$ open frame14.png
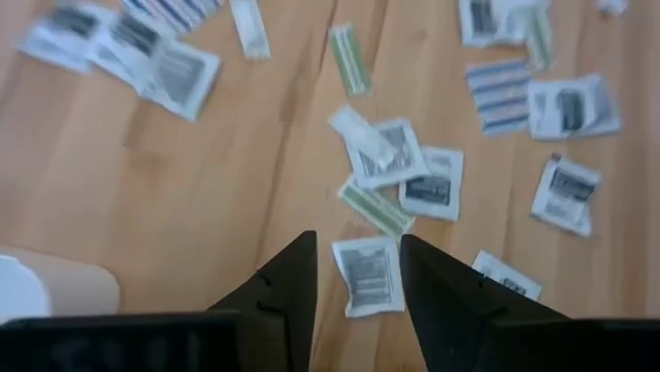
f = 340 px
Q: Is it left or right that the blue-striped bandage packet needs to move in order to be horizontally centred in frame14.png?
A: Left.
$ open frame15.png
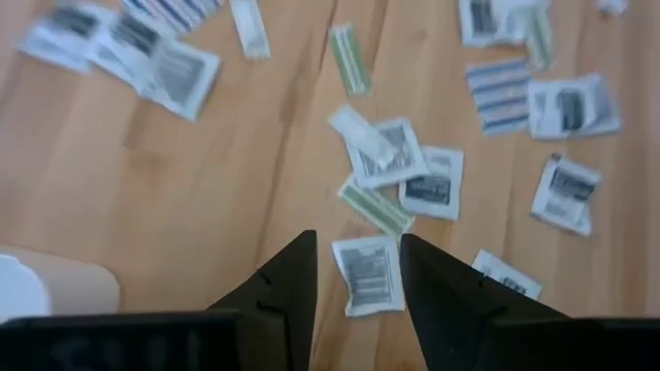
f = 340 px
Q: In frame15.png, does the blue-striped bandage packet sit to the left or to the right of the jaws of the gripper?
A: Right.
